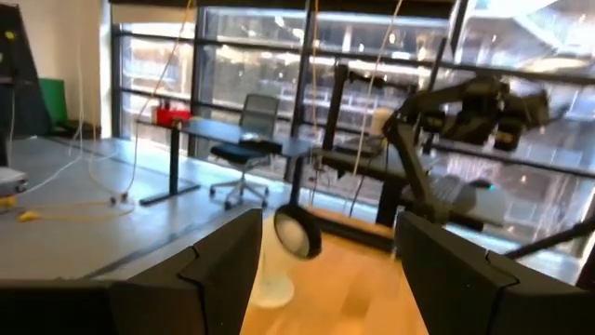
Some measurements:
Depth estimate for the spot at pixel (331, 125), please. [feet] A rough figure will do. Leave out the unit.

4

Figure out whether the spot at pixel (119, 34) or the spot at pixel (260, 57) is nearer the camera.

spot at pixel (260, 57)

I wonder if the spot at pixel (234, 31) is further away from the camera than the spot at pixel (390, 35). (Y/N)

Y

